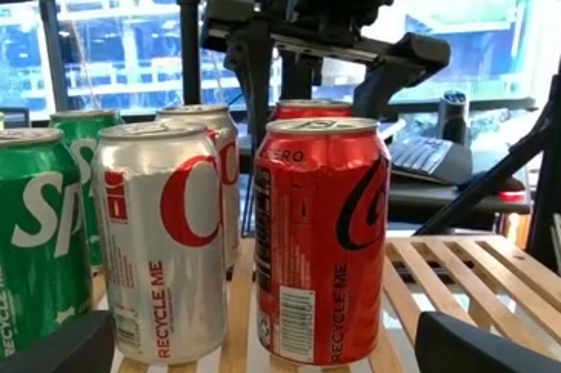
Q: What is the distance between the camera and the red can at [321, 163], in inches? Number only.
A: 8.6
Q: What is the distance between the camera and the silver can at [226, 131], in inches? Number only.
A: 14.0
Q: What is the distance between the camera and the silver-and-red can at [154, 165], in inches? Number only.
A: 8.9
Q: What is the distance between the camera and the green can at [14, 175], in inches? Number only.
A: 9.2
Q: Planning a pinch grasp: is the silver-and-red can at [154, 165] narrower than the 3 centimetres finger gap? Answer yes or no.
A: no
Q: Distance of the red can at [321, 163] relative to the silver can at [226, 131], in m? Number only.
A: 0.151
